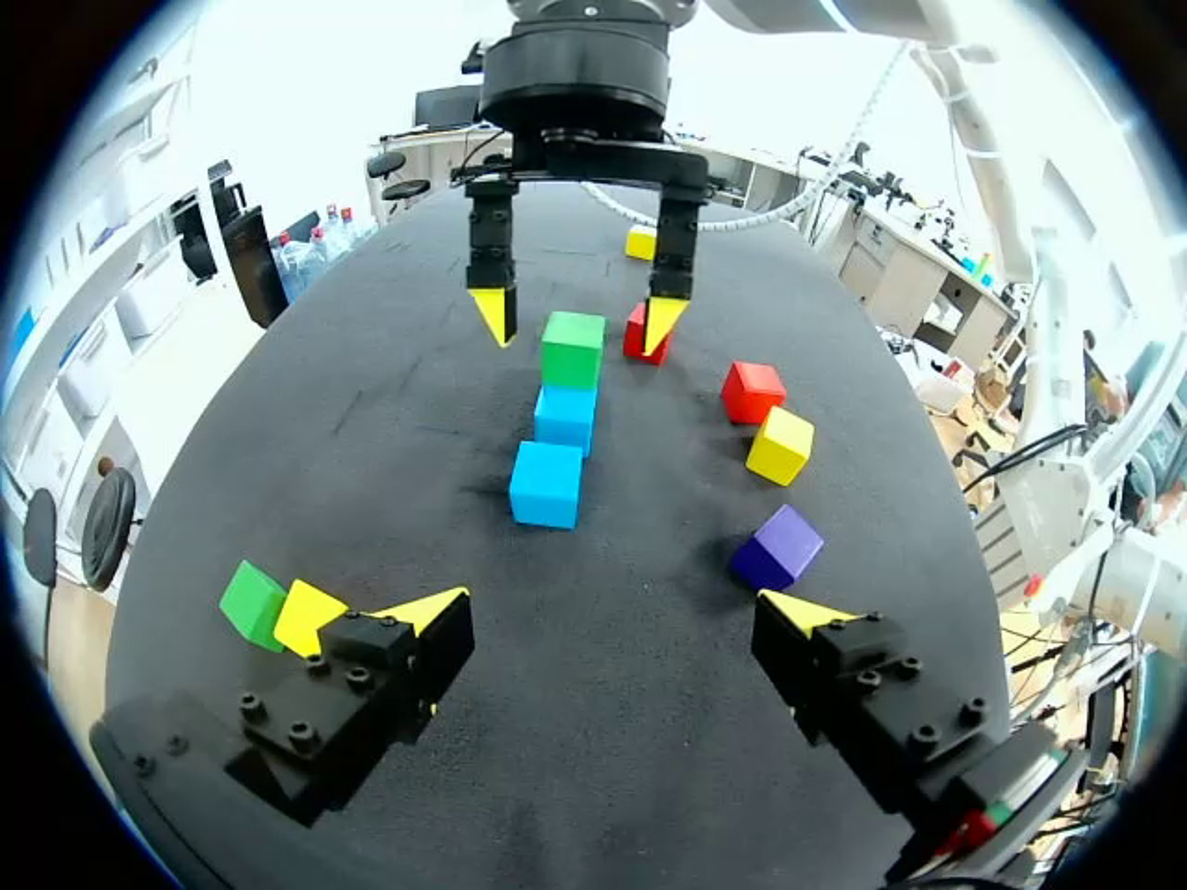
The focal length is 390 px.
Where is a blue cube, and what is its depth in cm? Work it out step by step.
Location: (546, 477)
Endpoints: (541, 526), (549, 443)
Span in pixels = sqrt((549 - 541)^2 + (526 - 443)^2) = 83 px
True span ≈ 4.0 cm
Distance = focal length * true span / span in pixels = 390 * 4.0 / 83 = 18.8 cm
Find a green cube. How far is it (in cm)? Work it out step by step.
Location: (575, 334)
Endpoints: (544, 347), (601, 353)
Span in pixels = sqrt((601 - 544)^2 + (353 - 347)^2) = 57 px
True span ≈ 2.9 cm
Distance = focal length * true span / span in pixels = 390 * 2.9 / 57 = 19.8 cm
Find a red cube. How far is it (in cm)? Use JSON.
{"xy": [752, 390], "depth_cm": 23.1}
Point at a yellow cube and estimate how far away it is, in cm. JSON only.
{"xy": [781, 449], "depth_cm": 20.7}
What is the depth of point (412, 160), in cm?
217.8
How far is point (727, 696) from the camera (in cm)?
14.7
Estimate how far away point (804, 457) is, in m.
0.202
